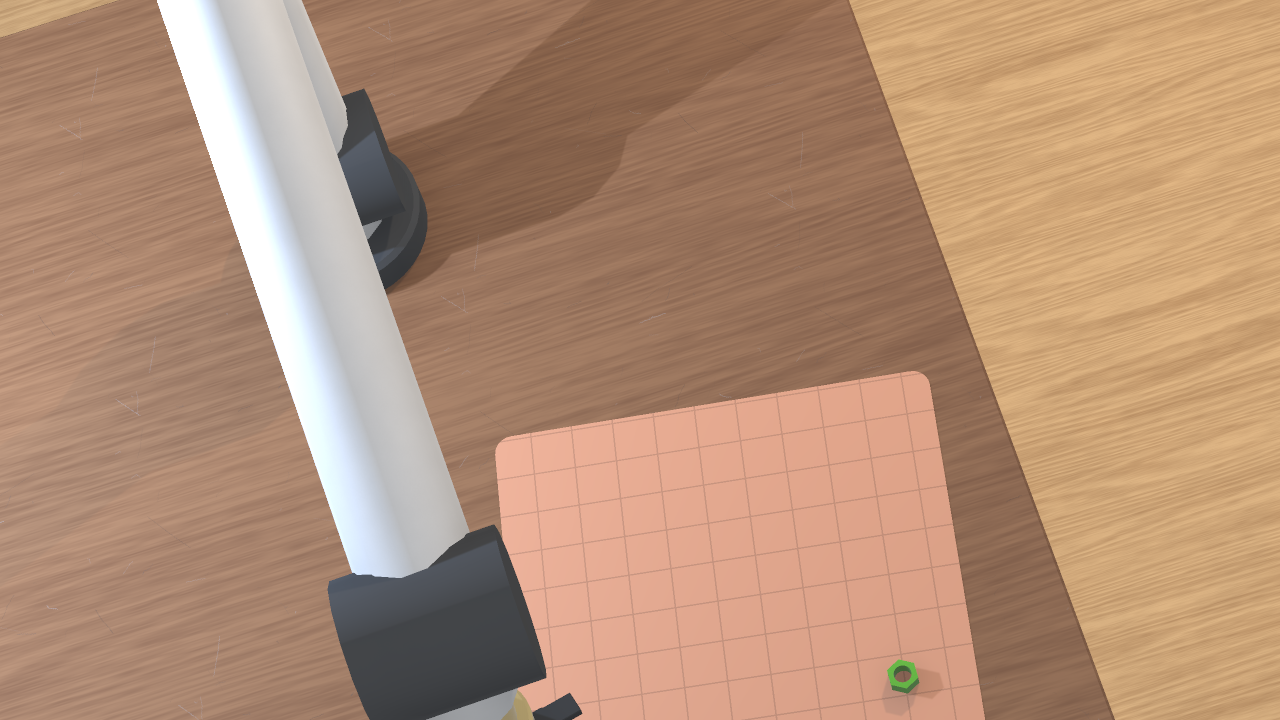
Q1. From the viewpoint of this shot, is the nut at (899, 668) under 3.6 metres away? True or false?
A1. true

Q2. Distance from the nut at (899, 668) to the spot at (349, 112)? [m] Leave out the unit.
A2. 0.57

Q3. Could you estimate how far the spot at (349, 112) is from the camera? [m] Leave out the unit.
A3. 2.20

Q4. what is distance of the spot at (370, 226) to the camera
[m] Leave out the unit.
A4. 2.27

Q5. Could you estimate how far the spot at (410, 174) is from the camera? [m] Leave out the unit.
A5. 2.30

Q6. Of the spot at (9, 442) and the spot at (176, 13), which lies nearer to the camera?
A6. spot at (176, 13)

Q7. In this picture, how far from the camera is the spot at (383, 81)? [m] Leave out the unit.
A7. 2.38

